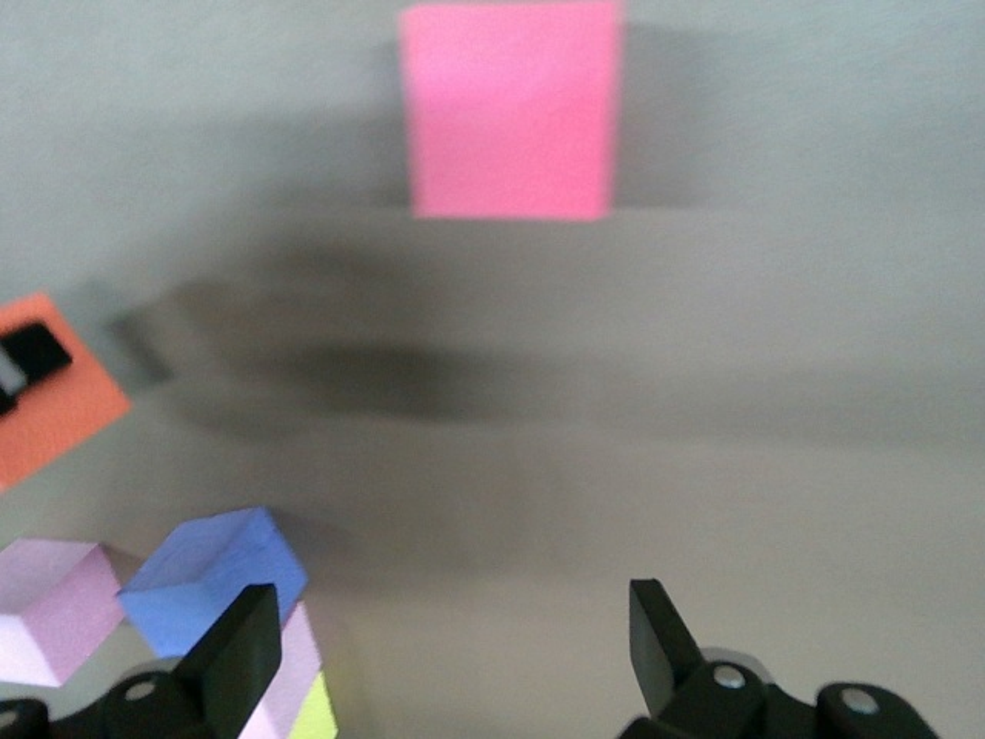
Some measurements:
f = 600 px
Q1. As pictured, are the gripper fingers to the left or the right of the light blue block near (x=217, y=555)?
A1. right

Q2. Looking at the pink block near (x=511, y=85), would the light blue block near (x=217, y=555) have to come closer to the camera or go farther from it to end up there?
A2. closer

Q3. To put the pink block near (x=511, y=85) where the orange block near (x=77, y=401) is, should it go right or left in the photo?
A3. left

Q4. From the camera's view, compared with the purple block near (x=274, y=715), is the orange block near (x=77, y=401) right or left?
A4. left

